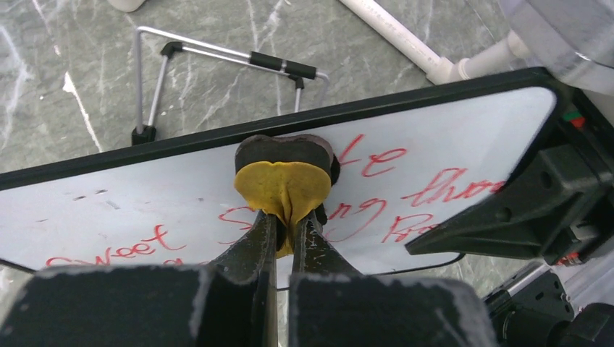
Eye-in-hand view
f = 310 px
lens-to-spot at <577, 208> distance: 13.9 centimeters
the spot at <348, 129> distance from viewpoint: 12.3 centimeters
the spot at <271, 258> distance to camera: 8.7 centimeters
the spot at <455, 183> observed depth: 16.1 centimeters
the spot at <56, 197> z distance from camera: 14.3 centimeters
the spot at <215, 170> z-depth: 13.7 centimeters
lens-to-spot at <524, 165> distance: 15.0 centimeters
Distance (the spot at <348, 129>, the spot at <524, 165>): 9.5 centimeters
